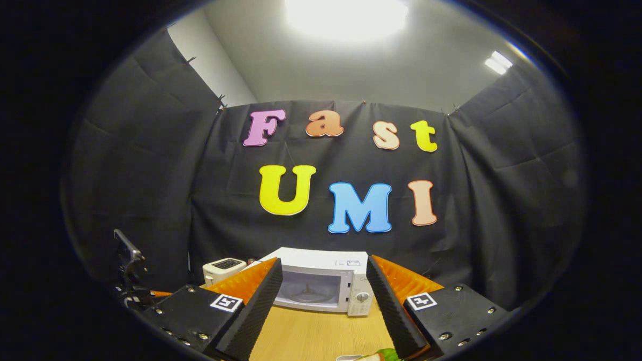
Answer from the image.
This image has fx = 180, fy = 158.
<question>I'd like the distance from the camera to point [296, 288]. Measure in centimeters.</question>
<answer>Around 51.2 centimeters.</answer>
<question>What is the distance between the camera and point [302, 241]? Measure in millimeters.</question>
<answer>Around 829 millimeters.</answer>
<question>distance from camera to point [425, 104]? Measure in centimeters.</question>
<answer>Around 204.6 centimeters.</answer>
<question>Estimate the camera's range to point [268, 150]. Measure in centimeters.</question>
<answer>Around 100.8 centimeters.</answer>
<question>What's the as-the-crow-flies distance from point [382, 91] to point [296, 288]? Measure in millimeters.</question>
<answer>Around 2662 millimeters.</answer>
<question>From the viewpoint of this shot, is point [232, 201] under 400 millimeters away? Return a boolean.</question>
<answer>False</answer>
